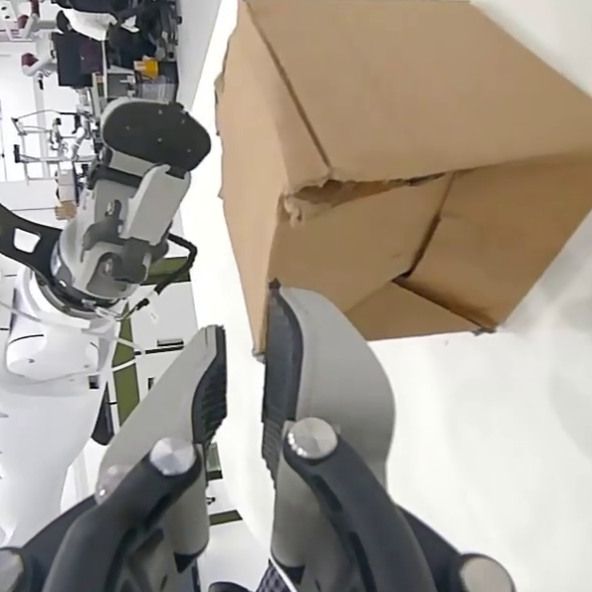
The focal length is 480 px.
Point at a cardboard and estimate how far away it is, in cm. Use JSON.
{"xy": [409, 165], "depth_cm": 10.4}
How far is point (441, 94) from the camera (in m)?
0.118
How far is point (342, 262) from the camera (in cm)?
12.7
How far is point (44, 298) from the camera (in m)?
0.339
